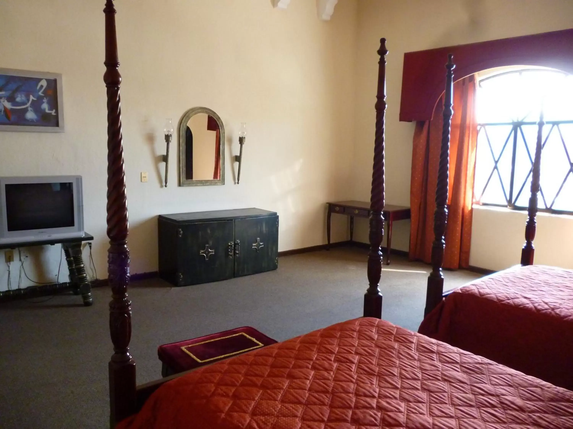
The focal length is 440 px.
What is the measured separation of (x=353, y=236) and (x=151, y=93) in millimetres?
3308

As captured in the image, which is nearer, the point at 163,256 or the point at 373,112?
the point at 163,256

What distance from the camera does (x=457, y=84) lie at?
15.7 feet

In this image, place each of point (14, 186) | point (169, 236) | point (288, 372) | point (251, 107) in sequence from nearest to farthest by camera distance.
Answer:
1. point (288, 372)
2. point (14, 186)
3. point (169, 236)
4. point (251, 107)

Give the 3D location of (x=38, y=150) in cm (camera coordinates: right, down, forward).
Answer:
(-207, -54, 368)

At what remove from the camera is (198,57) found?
4.49 m

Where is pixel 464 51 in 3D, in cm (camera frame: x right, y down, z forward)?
(185, -170, 458)

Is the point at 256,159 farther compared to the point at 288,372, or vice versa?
the point at 256,159

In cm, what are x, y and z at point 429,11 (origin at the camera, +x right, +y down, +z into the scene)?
(162, -230, 501)

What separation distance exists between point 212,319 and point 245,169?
2079mm

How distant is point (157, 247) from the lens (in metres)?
4.43

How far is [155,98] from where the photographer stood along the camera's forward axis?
4254 millimetres

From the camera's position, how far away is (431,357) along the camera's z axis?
5.21 feet

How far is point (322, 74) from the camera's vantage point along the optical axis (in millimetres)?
5598

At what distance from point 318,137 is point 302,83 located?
0.71 m

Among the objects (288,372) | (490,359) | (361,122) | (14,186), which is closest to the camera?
(288,372)

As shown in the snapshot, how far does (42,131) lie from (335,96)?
11.5 feet

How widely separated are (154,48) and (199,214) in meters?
1.64

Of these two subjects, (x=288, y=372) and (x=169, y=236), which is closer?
(x=288, y=372)

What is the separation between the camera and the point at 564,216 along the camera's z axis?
14.0 feet

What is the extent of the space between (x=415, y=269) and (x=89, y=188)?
3481mm

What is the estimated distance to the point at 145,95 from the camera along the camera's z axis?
420 cm

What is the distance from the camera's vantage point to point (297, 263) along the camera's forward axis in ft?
17.0
